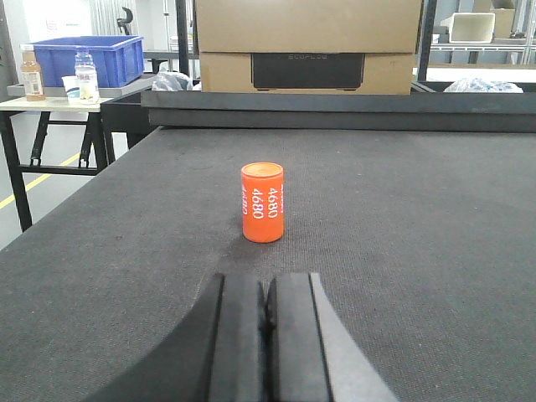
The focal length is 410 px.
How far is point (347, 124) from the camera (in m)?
0.91
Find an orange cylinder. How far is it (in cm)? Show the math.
Location: (262, 203)
Edge pixels: (262, 162), (263, 242)
Span in the image = √((263 - 262)² + (242 - 162)²) = 80 px
Real span ≈ 8.9 cm
Depth = focal length × real span / span in the image = 410 × 8.9 / 80 = 45.6 cm
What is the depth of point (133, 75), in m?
1.70
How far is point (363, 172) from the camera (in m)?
0.67
